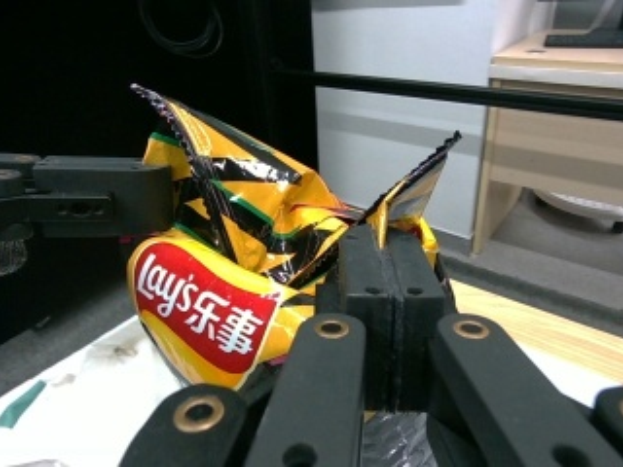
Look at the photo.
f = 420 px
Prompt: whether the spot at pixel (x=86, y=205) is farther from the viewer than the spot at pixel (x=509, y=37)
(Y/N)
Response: N

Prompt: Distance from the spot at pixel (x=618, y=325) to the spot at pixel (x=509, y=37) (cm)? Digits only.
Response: 98

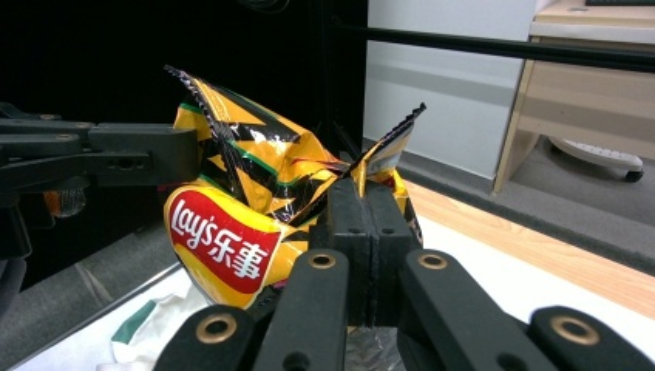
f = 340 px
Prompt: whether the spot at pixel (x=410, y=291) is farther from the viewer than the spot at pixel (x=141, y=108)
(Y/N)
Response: N

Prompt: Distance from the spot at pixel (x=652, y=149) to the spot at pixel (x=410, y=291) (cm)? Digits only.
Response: 149

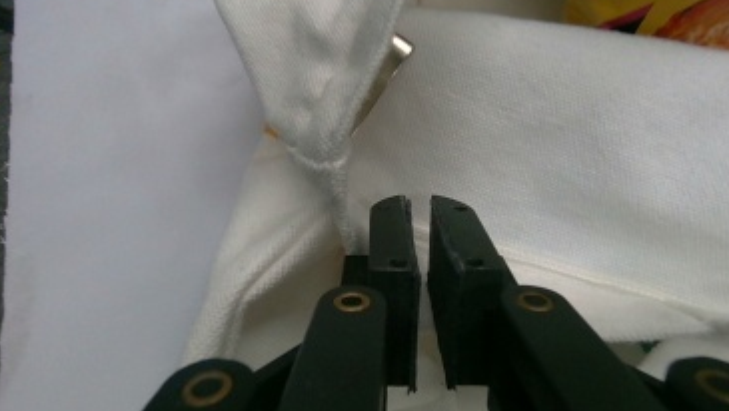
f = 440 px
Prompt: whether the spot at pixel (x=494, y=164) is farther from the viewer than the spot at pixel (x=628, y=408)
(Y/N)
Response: Y

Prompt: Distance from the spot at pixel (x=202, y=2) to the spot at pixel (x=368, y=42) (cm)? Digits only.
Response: 14

